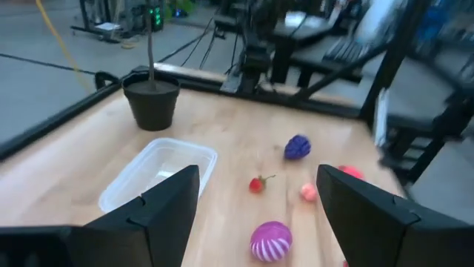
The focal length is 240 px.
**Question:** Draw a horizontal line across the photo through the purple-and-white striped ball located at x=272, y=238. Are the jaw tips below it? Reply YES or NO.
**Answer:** NO.

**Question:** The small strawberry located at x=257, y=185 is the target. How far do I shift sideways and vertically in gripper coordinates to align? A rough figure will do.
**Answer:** Right by 0.02 m and down by 0.17 m.

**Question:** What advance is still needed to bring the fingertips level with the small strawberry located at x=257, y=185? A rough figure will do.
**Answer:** Around 0.27 m.

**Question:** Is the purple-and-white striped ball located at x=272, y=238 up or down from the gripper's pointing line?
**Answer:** Down.

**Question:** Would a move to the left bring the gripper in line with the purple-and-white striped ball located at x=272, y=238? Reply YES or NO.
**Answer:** NO.

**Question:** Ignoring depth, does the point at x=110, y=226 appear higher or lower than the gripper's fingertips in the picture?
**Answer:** Lower.

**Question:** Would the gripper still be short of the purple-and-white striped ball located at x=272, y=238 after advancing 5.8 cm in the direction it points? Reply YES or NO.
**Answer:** YES.

